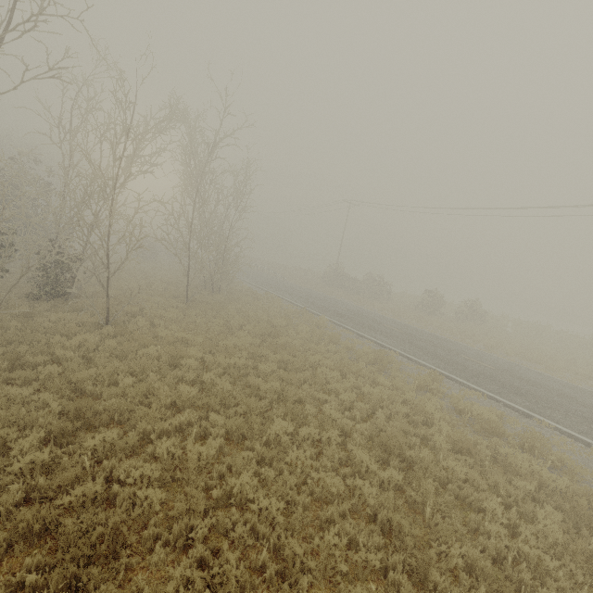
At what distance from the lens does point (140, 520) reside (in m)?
4.85

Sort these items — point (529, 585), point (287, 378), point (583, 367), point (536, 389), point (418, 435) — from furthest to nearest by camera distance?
point (583, 367) > point (536, 389) > point (287, 378) > point (418, 435) > point (529, 585)

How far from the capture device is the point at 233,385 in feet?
32.8

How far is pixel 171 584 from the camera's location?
12.1ft

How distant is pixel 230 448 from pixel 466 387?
1057 cm

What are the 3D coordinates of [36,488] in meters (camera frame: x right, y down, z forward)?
(-4.40, 3.25, 5.02)

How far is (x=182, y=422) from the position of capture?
286 inches

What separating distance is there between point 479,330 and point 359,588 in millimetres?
26169

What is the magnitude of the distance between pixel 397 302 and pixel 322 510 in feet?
103

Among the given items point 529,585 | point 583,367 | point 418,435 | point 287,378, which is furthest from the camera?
point 583,367

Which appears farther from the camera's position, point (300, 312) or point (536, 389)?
point (300, 312)

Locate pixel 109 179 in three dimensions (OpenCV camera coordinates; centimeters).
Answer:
(-735, -462, 1168)

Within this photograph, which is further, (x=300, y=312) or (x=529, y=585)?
(x=300, y=312)

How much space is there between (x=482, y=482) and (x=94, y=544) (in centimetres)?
755

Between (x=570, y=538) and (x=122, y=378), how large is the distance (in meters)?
10.8

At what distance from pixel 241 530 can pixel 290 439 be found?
3.09 metres

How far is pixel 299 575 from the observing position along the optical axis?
434 cm

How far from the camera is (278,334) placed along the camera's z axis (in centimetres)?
1570

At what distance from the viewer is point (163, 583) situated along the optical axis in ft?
13.6

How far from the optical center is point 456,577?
491 centimetres

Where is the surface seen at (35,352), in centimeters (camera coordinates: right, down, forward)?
(-817, 176, 929)

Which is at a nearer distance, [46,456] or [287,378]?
[46,456]

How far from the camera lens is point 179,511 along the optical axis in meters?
4.77
